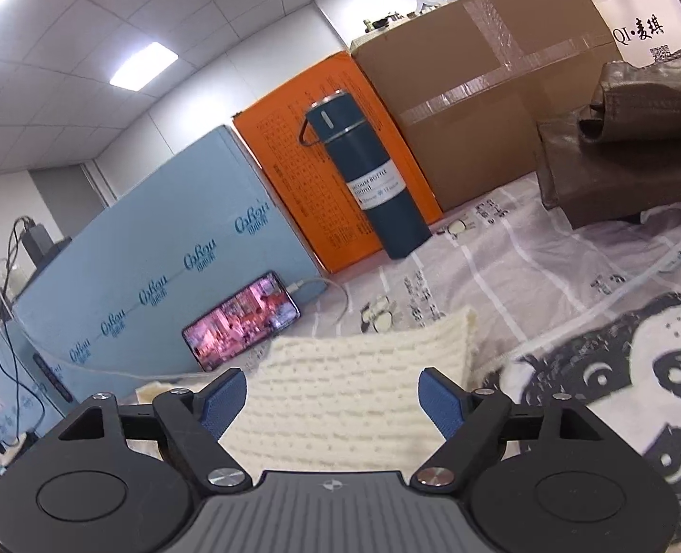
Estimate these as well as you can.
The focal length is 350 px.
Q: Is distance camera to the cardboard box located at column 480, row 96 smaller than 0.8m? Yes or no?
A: yes
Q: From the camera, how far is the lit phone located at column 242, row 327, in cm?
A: Approximately 47.4cm.
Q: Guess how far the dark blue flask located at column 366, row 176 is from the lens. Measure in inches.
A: Roughly 16.6in from the viewpoint.
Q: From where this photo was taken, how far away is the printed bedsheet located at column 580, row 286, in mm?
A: The printed bedsheet located at column 580, row 286 sits about 209mm away.
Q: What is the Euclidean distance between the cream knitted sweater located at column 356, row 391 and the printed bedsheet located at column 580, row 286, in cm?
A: I'd say 17.5cm.
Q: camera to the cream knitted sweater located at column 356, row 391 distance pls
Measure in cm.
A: Approximately 23.0cm.
